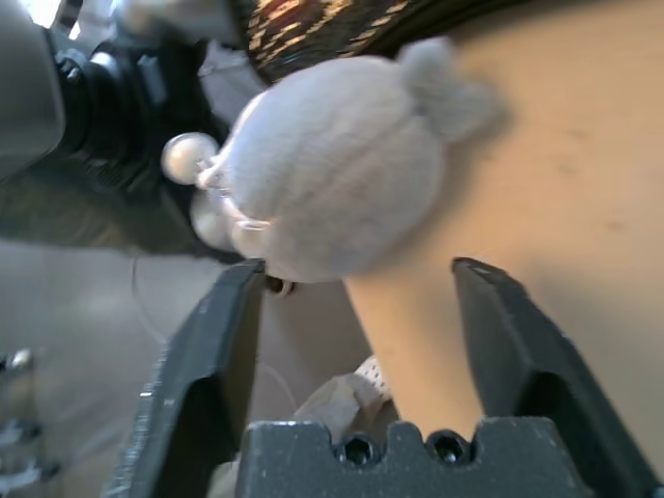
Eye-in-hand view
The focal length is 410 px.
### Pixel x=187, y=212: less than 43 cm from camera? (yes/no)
yes

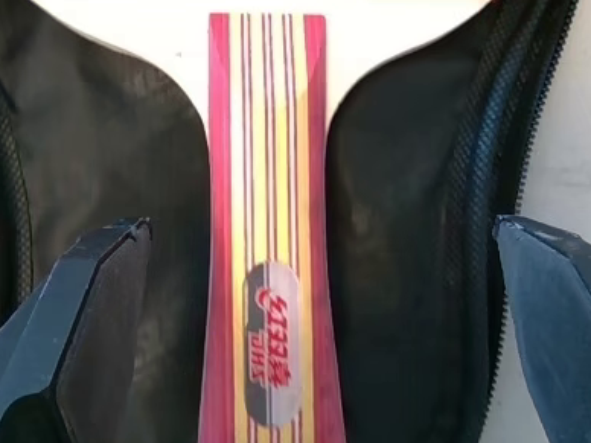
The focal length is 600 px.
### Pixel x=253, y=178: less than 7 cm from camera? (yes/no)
no

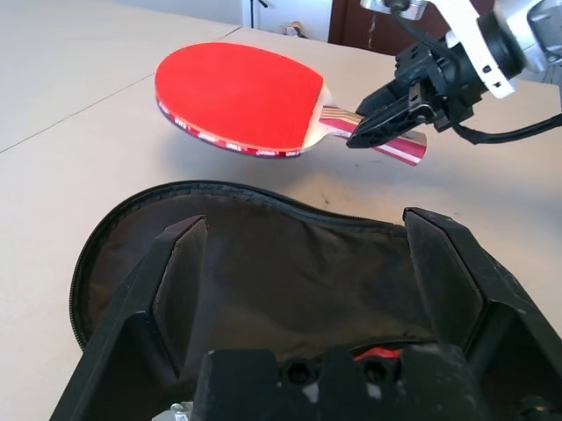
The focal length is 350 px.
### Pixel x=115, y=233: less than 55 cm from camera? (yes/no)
yes

